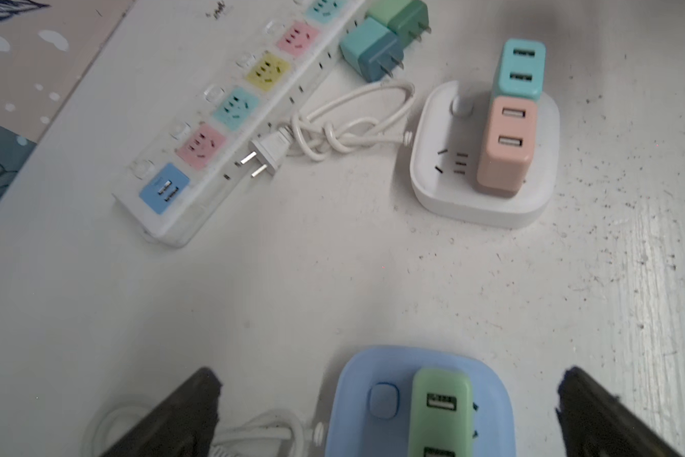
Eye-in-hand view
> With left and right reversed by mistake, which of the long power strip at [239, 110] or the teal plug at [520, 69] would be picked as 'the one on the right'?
the long power strip
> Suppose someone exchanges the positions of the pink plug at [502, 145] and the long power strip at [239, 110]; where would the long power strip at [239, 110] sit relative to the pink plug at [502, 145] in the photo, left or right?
right
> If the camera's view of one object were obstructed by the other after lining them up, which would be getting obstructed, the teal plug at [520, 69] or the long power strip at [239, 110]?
the long power strip
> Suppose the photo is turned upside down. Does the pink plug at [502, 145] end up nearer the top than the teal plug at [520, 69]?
yes
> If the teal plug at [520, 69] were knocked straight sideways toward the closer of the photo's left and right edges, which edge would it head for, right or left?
right
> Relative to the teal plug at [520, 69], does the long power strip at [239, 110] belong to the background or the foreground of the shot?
the background
